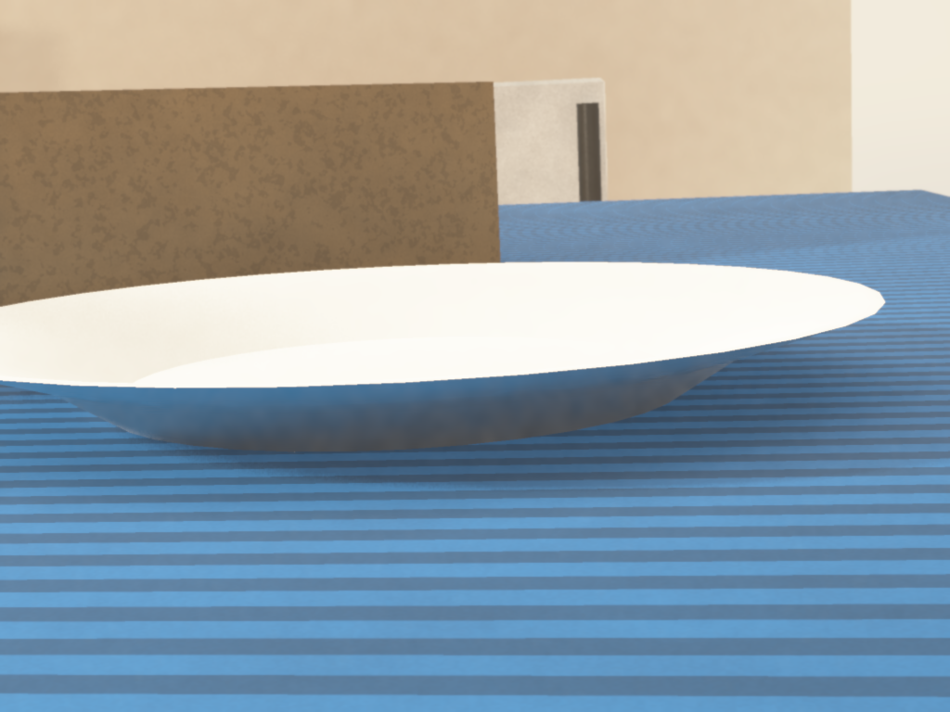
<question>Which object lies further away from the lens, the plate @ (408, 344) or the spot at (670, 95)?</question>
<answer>The spot at (670, 95)</answer>
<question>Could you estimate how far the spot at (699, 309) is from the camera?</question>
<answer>About 360 mm</answer>
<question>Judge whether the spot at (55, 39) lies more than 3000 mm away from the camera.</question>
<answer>Yep</answer>
